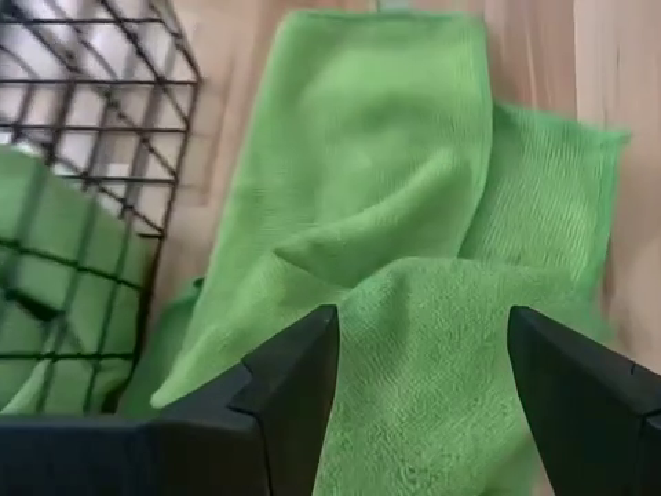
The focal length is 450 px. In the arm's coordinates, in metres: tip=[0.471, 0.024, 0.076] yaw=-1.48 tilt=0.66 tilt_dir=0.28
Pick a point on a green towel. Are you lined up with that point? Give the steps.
Green towel: pixel (417, 212)
Where the gripper would land if it went straight down: (441, 350)
Gap right in the image ≈ -0.008 m
Gap up in the image ≈ 0.057 m
Image right, in the arm's axes = (cos(yaw), sin(yaw)) = (cos(-1.48), sin(-1.48)) = (0.091, -0.996)
Image up, in the arm's axes = (-sin(yaw), cos(yaw)) = (0.996, 0.091)
Move = gap right × image right + gap up × image up = -0.008 × (0.091, -0.996) + 0.057 × (0.996, 0.091) = (0.056, 0.013) m
Goal = tip + move = (0.471, 0.024) + (0.056, 0.013) = (0.527, 0.037) m
Distance to move = √(0.056² + 0.013²) = 0.057 m
Lined up (within 0.02 m)? 0.057 ≥ 0.02, so no
